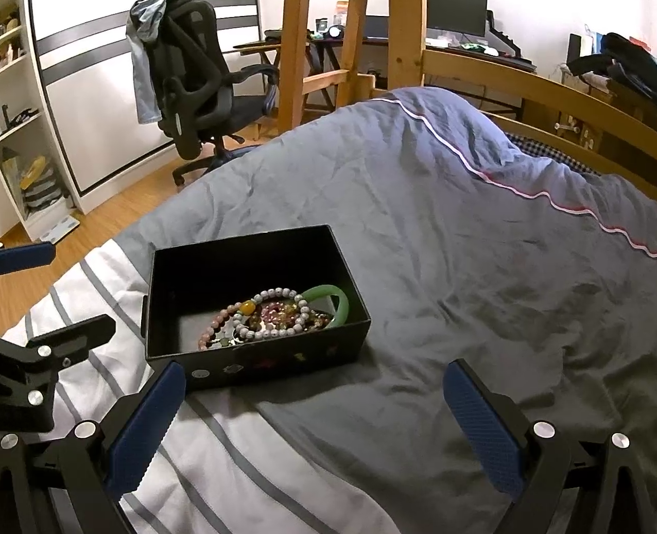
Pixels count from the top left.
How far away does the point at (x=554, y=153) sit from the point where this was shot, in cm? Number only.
59.7
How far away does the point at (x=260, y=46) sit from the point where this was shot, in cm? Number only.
159.3
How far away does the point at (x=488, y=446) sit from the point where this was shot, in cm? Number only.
7.2
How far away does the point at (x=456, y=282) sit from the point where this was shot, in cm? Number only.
33.3
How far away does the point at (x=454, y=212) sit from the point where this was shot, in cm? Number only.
41.1
